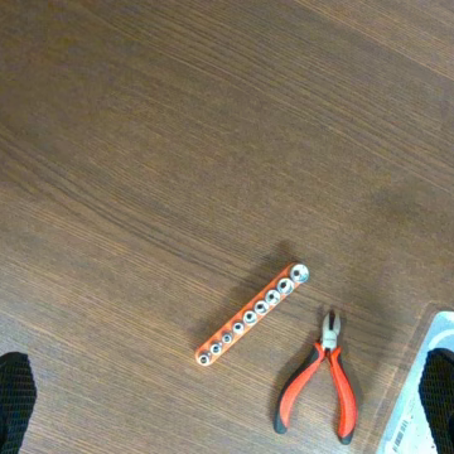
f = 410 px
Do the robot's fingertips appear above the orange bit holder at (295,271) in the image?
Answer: no
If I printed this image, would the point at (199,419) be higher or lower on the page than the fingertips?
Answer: lower
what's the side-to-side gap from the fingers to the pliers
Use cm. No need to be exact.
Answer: 8 cm to the right
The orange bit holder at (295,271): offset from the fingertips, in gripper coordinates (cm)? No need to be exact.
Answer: 6 cm to the right, then 12 cm down, then 24 cm forward
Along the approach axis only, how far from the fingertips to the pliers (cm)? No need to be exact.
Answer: 20 cm
